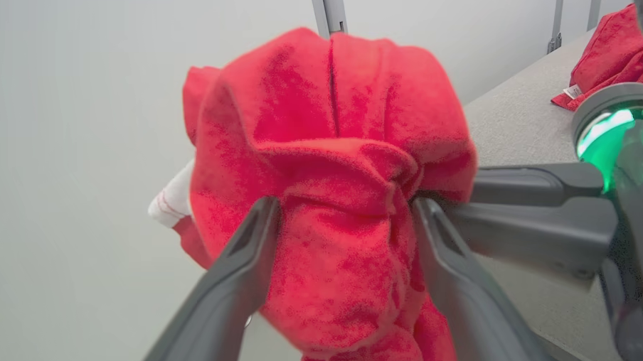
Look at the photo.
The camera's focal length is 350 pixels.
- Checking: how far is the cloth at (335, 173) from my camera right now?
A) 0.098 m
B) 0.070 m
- A
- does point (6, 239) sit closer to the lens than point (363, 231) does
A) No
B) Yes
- A
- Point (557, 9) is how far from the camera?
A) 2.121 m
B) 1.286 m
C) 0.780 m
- B
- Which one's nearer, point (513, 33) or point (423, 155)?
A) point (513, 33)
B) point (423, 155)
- B
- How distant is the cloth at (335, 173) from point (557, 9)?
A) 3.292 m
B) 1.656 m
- B
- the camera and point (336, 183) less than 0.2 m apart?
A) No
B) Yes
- B
